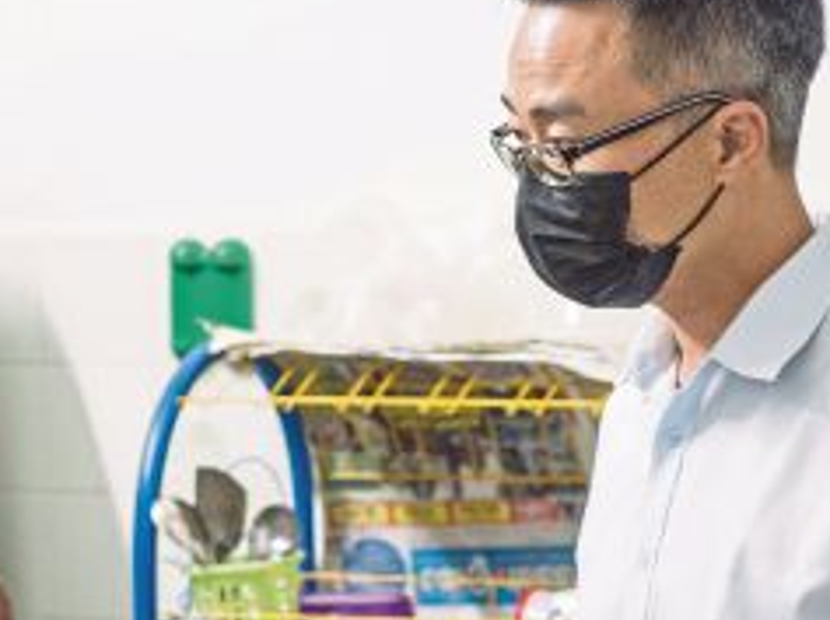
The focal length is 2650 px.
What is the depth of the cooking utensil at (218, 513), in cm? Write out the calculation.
Edges: (218, 467), (218, 561)
Actual size ≈ 12.0 cm
Size in the image = 561 - 467 = 94 px
Depth = focal length * actual size / size in the image = 2650 * 12.0 / 94 = 338.3 cm
